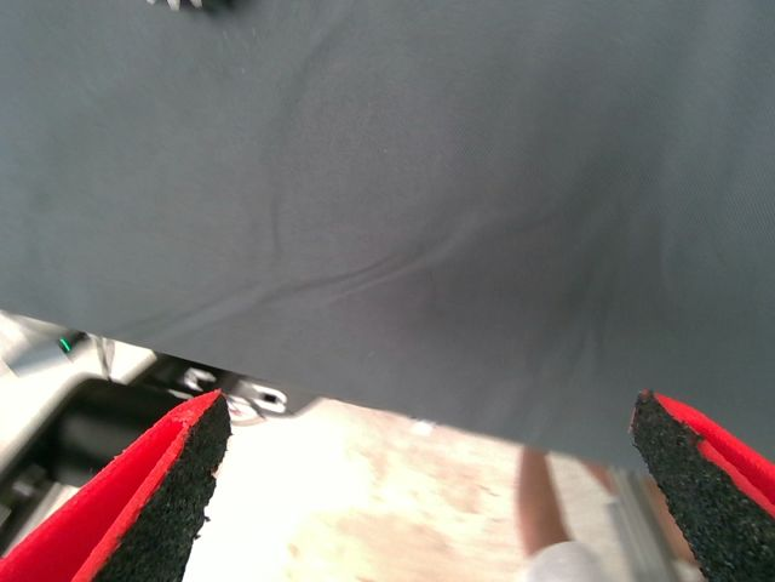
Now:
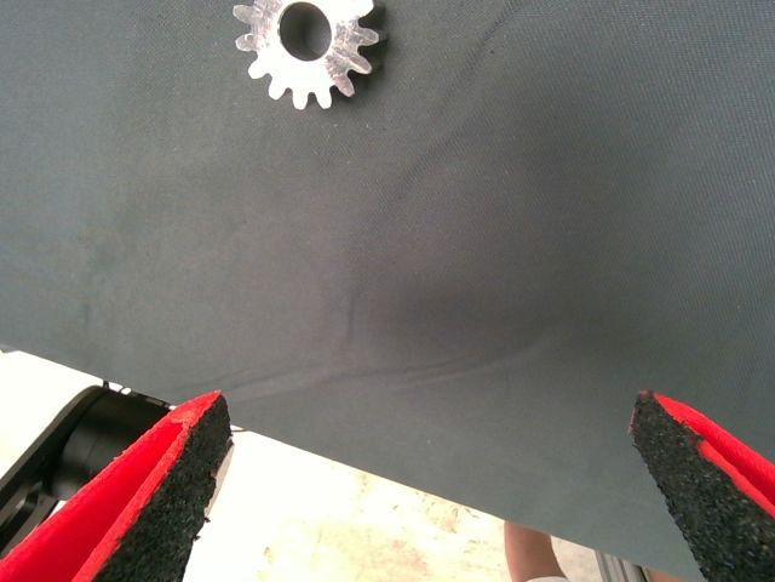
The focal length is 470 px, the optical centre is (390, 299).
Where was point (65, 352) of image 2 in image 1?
[22, 301]
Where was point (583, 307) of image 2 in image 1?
[487, 192]
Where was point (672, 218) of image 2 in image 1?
[551, 89]
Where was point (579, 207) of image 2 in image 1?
[462, 89]
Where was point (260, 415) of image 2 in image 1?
[212, 344]
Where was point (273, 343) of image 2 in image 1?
[209, 267]
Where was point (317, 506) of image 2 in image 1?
[336, 498]
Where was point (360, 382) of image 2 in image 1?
[296, 298]
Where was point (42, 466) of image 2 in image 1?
[40, 450]
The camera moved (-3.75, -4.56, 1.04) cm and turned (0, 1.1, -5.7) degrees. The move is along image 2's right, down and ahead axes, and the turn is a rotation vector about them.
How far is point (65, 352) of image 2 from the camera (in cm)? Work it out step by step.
Same point in image 1: (22, 301)
Lens distortion: small
With the camera's turn undone = (22, 301) rotated by (0, -1.1, 5.7) degrees = (9, 263)
Shift in y = 263 - 352 = -89 px
Pixels from centre = 263 - 299 = -36 px
Depth = (focal length * move down - pixels from centre * move ahead) / shift = (470 * (-4.56) - (-36) * 1.04) / (-89) = (-2143.2 - (-37.44)) / (-89) = -2105.76 / (-89) = 23.7 cm
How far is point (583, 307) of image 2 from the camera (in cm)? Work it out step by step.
Same point in image 1: (487, 192)
Lens distortion: small
With the camera's turn undone = (487, 192) rotated by (0, -1.1, 5.7) degrees = (488, 202)
Shift in y = 202 - 307 = -105 px
Pixels from centre = 202 - 299 = -97 px
Depth = (focal length * move down - pixels from centre * move ahead) / shift = (470 * (-4.56) - (-97) * 1.04) / (-105) = (-2143.2 - (-100.88)) / (-105) = -2042.32 / (-105) = 19.5 cm
